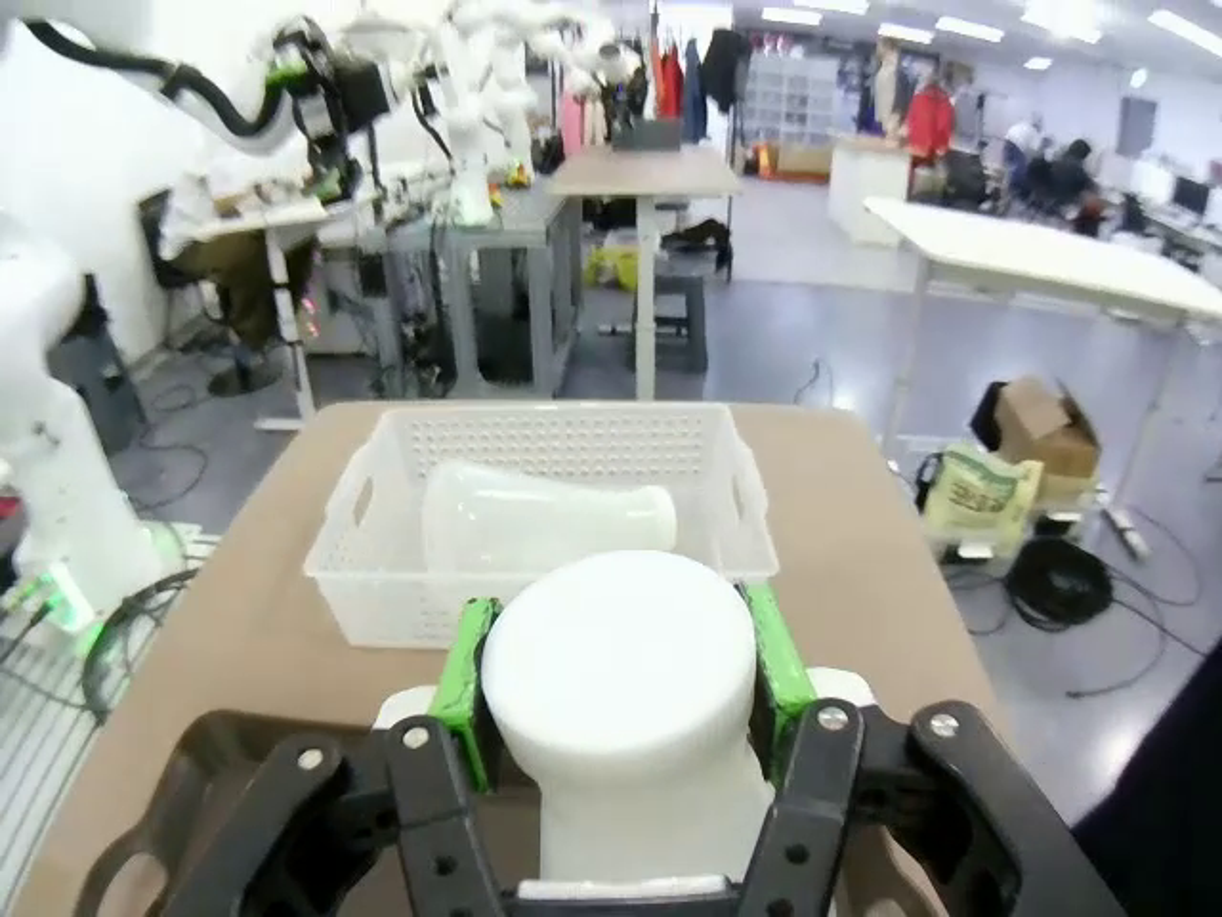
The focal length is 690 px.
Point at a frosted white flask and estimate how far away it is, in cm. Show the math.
Pixel: (621, 658)
Edges: (504, 736), (749, 707)
Apparent size = sqrt((749 - 504)**2 + (736 - 707)**2) = 247 px
True size ~ 4.4 cm
Distance from the camera = focal length * true size / apparent size = 690 * 4.4 / 247 = 12.3 cm
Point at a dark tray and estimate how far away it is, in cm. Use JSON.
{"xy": [222, 749], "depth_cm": 34.4}
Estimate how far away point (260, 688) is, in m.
0.402
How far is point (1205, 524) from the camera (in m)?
1.934
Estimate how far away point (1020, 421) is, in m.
1.817
